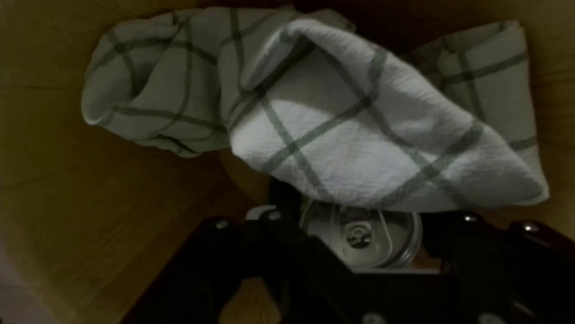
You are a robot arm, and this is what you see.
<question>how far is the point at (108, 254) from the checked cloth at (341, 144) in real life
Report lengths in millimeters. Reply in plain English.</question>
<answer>The checked cloth at (341, 144) and the point at (108, 254) are 167 mm apart.</answer>
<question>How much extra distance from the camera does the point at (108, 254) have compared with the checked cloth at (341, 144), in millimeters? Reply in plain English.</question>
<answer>Measured from the camera, the point at (108, 254) sits behind the checked cloth at (341, 144) by 78 mm.</answer>
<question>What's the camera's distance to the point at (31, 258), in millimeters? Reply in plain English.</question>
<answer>Relative to the camera, the point at (31, 258) sits at a depth of 172 mm.</answer>
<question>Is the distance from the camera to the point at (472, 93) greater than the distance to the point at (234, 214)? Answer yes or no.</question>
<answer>no</answer>
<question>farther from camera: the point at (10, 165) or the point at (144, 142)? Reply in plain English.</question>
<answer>Between the point at (144, 142) and the point at (10, 165), the one that lies farther from the camera is the point at (144, 142).</answer>
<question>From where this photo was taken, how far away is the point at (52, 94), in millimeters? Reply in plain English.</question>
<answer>From where the picture was taken, the point at (52, 94) is about 159 mm away.</answer>
